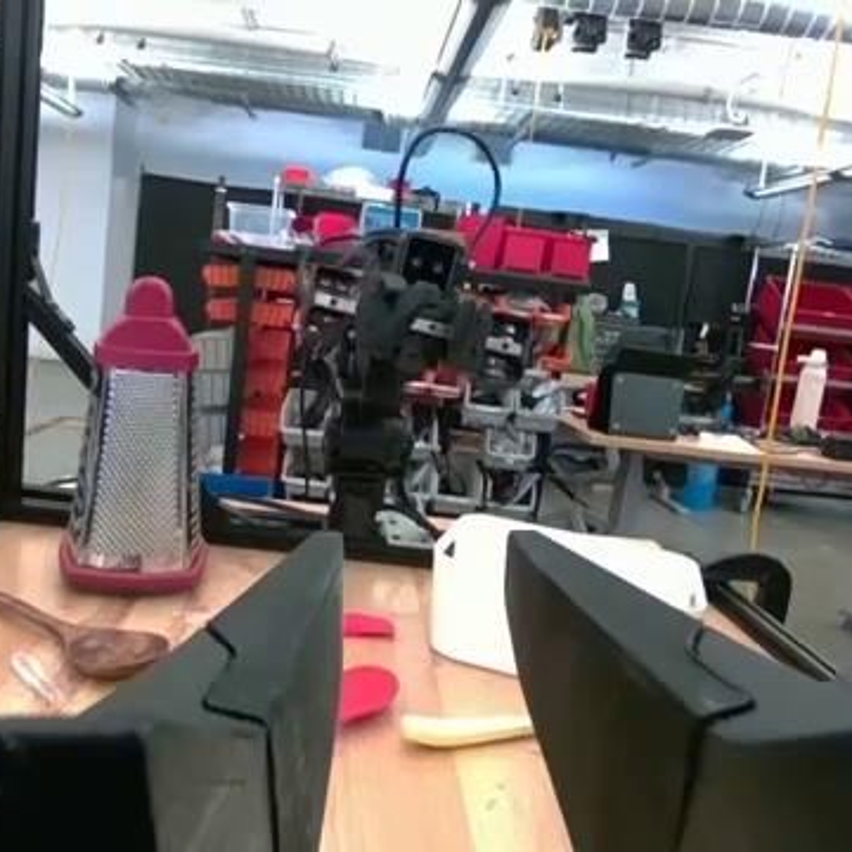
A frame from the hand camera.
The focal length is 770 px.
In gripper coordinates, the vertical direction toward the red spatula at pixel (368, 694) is down.
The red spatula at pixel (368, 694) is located 428 mm from the end effector's fingertips.
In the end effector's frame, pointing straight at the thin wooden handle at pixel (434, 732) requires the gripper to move down.
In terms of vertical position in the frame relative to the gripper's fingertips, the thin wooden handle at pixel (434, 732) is further down.
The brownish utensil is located 449 mm from the end effector's fingertips.
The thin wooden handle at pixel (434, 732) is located 391 mm from the end effector's fingertips.
